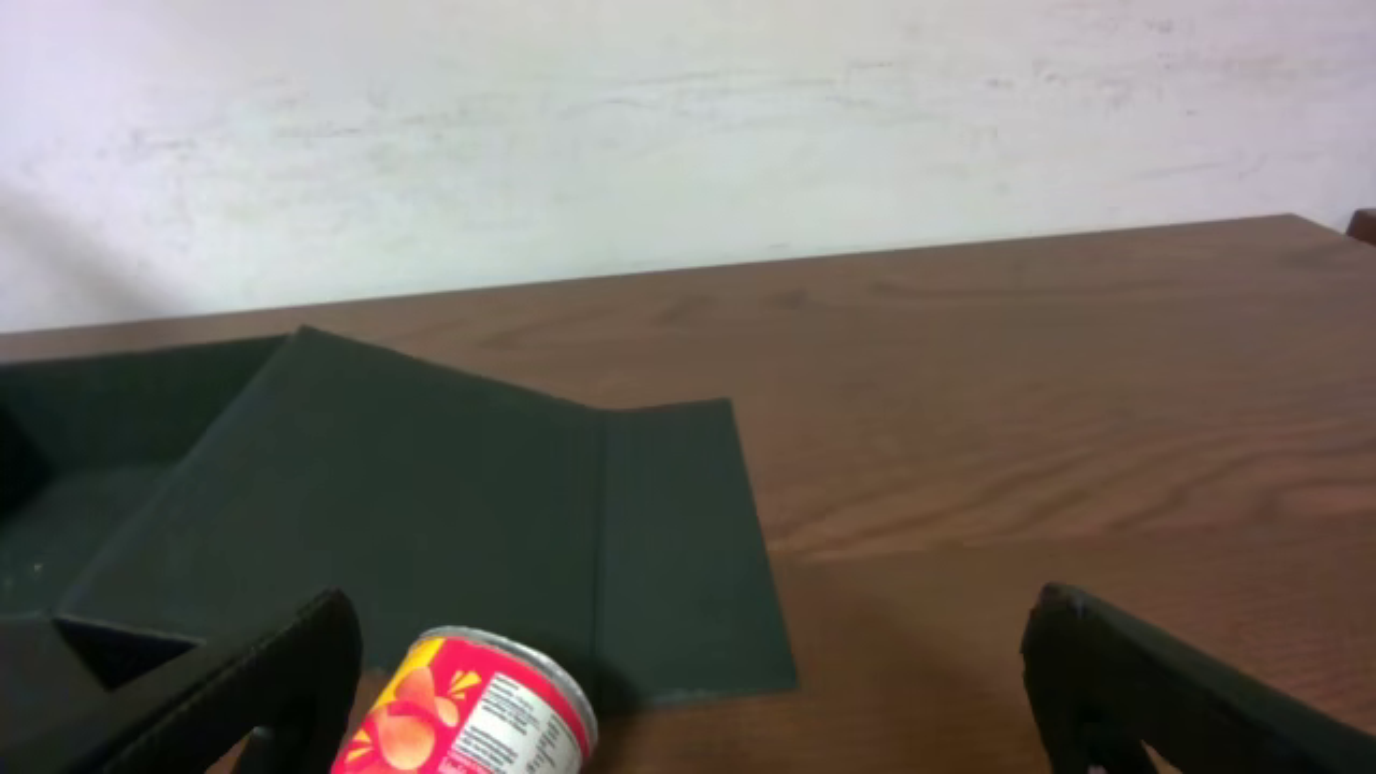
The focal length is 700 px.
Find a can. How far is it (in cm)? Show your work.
Position in the image: (480, 710)
Edge pixels: (375, 700), (588, 700)
Size in the image = 588 - 375 = 213 px
Physical size ~ 6.2 cm
Depth = focal length * physical size / size in the image = 700 * 6.2 / 213 = 20.4 cm
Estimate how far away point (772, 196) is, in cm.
59.2
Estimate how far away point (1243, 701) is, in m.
0.065
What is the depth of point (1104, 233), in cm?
60.3
